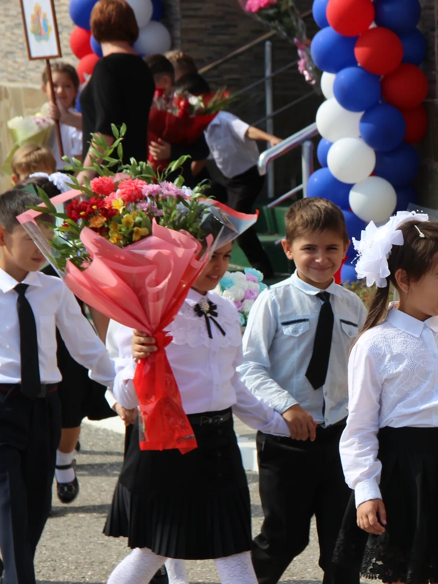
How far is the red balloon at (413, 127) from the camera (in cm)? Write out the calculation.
Edge pixels: (414, 107), (416, 143)
Real span ≈ 32.8 cm
Span in the image = √((416 − 414)² + (143 − 107)²) = 36 px
Focal length ≈ 2590 px
Depth = focal length × real span ÷ span in the image = 2590 × 32.8 ÷ 36 = 2359.8 cm
